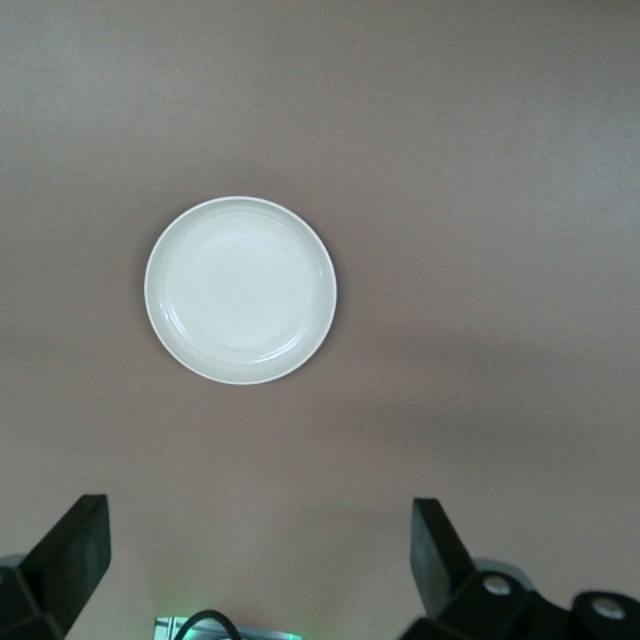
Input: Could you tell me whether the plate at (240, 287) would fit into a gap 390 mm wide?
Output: Yes
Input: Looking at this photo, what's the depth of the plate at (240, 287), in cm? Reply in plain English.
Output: The camera sees the plate at (240, 287) at a depth of 55.4 cm.
